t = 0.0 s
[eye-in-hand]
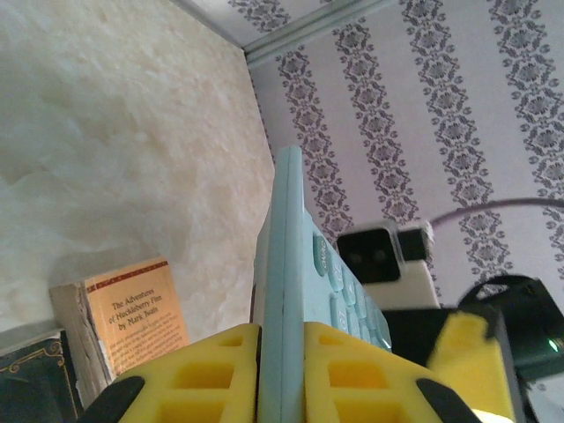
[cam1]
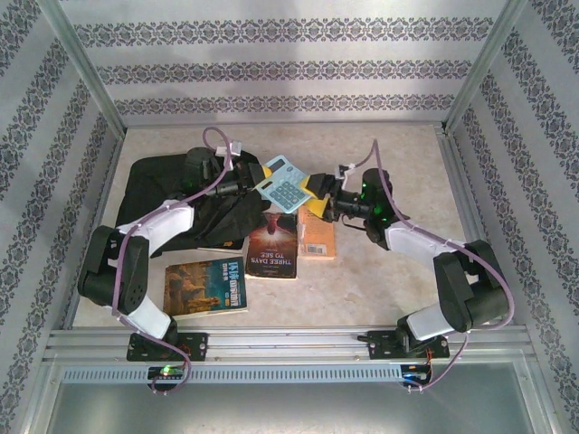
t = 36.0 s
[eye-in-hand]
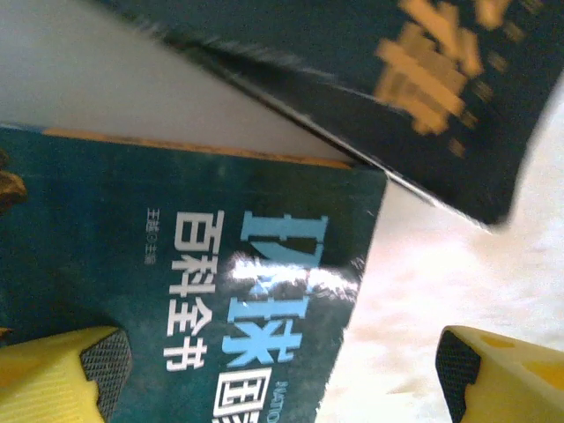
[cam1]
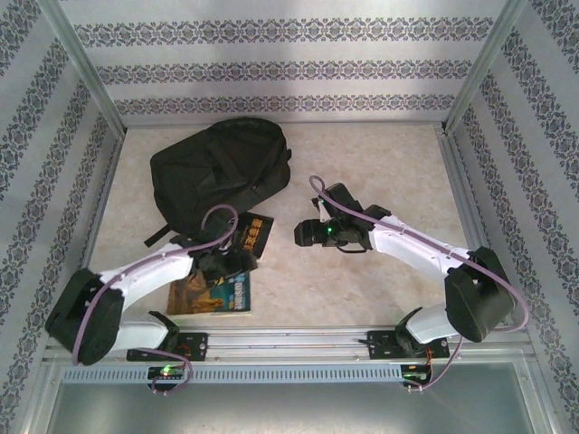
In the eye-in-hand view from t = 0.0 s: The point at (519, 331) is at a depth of 9.8 inches.
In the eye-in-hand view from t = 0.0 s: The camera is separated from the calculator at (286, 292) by 3.1 inches.
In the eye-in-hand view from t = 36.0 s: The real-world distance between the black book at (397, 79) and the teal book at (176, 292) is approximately 3.0 inches.
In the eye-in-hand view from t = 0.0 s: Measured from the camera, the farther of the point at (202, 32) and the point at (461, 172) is the point at (461, 172).
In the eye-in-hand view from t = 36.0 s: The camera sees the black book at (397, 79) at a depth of 3.3 inches.
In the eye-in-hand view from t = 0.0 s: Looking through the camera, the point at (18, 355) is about 8.1 inches away.
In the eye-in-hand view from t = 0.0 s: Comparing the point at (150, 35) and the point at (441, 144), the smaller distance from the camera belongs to the point at (150, 35).
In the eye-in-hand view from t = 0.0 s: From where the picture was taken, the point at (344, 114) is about 28.5 inches away.
